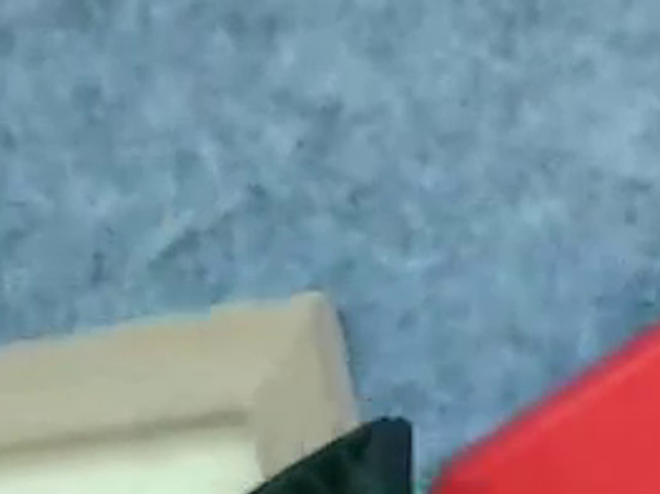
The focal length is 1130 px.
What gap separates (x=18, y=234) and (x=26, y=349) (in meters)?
0.014

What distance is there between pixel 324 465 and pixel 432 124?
3.7 centimetres

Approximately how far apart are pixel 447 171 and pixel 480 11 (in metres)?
0.017

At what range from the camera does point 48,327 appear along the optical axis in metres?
0.137

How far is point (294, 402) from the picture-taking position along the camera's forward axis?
12.2 centimetres

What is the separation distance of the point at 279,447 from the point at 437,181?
0.033 meters

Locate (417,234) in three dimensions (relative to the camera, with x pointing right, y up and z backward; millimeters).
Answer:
(9, 1, -123)

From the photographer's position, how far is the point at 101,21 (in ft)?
0.415

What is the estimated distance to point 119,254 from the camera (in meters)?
0.133

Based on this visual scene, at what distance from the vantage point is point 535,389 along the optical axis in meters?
0.123

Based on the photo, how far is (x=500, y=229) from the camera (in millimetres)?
120

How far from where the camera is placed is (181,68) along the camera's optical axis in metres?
0.125

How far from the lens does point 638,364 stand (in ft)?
0.368

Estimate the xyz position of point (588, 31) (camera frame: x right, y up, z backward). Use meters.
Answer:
(0.026, 0.022, -0.112)

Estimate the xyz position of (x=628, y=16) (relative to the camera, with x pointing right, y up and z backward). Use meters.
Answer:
(0.030, 0.023, -0.111)

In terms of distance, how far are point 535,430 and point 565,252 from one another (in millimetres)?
19

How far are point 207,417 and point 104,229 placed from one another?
0.079 feet

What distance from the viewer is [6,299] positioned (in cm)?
13.8
